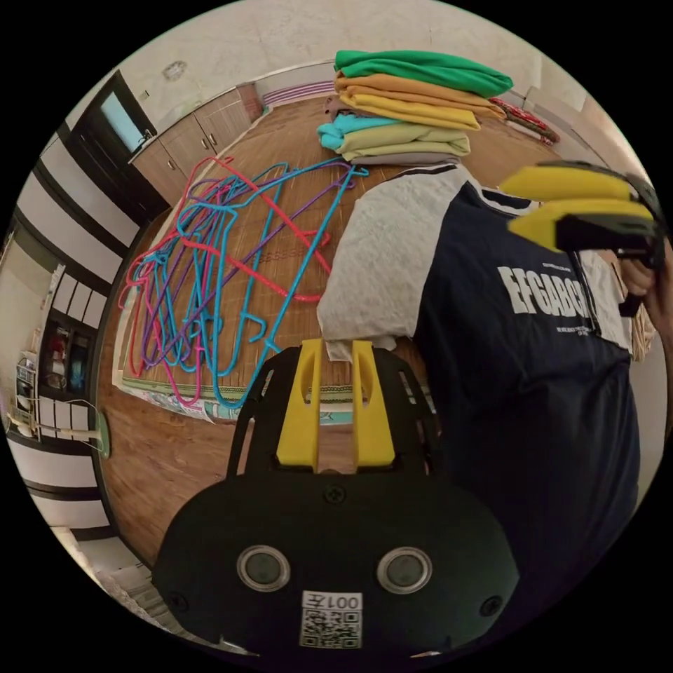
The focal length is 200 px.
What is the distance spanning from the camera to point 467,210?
0.221 meters

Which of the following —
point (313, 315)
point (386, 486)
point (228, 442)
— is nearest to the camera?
point (386, 486)

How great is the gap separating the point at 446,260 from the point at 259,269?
0.242 metres

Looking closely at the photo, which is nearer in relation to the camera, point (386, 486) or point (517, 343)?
point (386, 486)

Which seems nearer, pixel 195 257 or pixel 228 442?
pixel 195 257

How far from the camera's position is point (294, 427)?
70mm

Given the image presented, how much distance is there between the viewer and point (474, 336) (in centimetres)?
16.9

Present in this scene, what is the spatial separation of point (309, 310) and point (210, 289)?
16.3 centimetres

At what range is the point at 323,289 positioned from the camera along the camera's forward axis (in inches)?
8.91

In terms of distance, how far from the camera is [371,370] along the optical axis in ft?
0.313

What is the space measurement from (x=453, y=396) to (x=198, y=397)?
288 millimetres

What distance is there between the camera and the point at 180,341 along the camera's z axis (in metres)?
0.214

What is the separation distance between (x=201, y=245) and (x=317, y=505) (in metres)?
0.319

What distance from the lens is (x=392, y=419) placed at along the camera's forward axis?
0.074 m

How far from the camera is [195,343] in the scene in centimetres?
22.4

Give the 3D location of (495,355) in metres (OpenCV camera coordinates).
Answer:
(0.153, 0.015, 0.160)

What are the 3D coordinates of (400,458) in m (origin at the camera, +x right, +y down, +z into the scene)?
(0.021, 0.041, 0.060)

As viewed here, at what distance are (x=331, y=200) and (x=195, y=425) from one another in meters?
1.140

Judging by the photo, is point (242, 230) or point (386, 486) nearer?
point (386, 486)

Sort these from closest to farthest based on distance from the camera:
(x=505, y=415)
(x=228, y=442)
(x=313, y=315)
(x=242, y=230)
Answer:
(x=505, y=415) → (x=313, y=315) → (x=242, y=230) → (x=228, y=442)

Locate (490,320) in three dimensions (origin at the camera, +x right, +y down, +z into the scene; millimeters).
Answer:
(157, -21, 171)

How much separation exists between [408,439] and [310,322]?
172 millimetres

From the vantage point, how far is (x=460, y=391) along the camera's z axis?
159 millimetres
